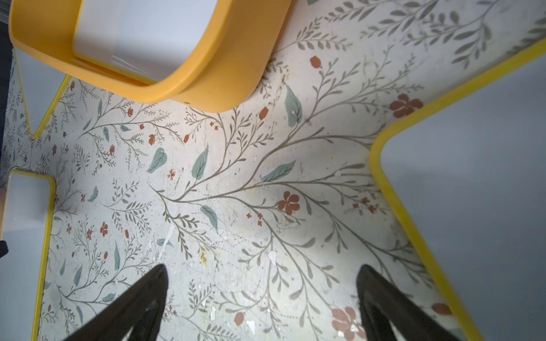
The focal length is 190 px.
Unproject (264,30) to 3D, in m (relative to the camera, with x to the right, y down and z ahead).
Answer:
(0.000, -0.079, 0.118)

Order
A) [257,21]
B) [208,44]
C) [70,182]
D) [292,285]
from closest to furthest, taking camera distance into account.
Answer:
1. [208,44]
2. [257,21]
3. [292,285]
4. [70,182]

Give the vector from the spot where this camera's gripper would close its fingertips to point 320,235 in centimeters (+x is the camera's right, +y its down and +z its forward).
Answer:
(3.7, -0.8, 3.4)

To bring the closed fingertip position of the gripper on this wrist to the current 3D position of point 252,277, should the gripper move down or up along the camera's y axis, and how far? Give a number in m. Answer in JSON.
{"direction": "down", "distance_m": 0.028}

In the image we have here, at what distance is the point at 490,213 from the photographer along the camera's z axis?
9.5 cm

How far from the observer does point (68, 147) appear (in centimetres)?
29.5

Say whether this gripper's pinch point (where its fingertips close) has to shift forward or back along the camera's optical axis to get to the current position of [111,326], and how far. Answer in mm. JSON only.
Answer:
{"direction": "back", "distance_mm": 34}

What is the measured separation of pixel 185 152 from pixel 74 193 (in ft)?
0.723

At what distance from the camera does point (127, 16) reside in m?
0.220

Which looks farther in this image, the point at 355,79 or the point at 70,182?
the point at 70,182

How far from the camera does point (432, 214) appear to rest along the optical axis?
0.105 meters

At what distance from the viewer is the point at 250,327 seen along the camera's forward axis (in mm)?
145

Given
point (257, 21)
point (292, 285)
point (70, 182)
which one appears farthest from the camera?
point (70, 182)

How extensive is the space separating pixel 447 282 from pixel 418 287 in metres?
0.013

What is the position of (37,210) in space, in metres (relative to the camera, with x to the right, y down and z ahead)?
(-0.385, 0.070, 0.325)

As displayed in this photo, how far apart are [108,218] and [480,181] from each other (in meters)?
0.335

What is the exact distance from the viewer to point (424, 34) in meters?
0.113

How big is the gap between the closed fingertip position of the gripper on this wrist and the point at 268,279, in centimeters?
5.4

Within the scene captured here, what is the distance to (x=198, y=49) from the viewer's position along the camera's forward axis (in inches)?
3.47

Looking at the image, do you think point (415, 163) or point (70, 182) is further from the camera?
point (70, 182)

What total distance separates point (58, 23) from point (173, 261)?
31.9 cm

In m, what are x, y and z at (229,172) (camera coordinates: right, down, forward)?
(-0.030, 0.004, 0.165)

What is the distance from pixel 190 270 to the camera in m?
0.174

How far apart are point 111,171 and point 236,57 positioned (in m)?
0.229

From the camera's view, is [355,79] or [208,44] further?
[355,79]

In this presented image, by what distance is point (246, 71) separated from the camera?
0.124m

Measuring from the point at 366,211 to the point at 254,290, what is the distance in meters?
0.098
